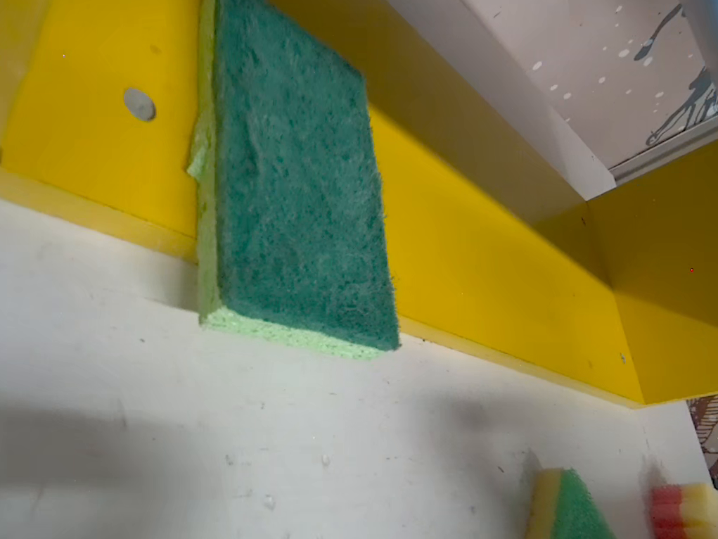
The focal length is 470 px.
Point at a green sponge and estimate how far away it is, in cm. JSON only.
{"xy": [291, 246], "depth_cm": 14.1}
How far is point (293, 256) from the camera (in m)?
0.141
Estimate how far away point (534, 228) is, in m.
0.347
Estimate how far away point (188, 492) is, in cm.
12.9
